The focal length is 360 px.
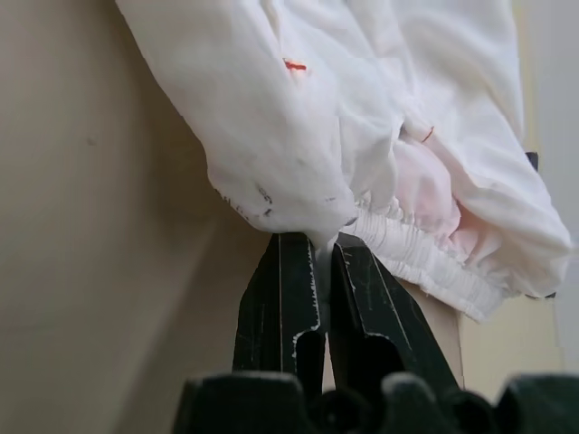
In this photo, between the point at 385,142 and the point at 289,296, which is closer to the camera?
the point at 289,296

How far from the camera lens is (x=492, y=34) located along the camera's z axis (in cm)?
16.6

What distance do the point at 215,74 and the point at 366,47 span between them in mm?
84

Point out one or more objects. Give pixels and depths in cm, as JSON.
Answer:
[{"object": "pink-tinted gathered waistband", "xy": [425, 261], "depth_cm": 14.2}]

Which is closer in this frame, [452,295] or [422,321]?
[422,321]

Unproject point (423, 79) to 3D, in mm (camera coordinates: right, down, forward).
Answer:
(61, -60, 155)

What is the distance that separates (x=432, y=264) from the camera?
0.145 metres

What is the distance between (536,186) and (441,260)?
0.058 meters

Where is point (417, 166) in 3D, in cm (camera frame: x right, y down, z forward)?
(4.9, -1.9, 13.2)

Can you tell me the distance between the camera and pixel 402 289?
2.73 inches

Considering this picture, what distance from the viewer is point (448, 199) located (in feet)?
0.457

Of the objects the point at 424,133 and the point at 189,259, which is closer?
the point at 189,259

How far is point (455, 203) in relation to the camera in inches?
5.83

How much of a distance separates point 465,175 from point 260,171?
10.8 cm

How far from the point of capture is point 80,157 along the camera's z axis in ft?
0.259

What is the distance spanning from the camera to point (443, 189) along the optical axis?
0.137m

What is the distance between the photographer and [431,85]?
0.517 ft

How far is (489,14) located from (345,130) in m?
0.130
